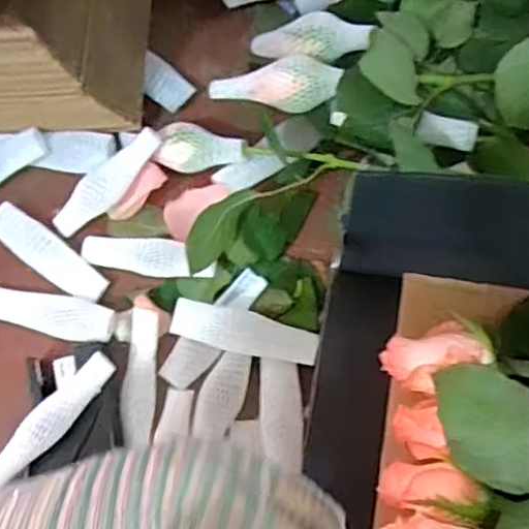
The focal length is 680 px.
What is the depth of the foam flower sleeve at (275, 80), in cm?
40.6
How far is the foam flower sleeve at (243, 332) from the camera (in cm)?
42.2
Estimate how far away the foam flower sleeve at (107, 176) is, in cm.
43.7
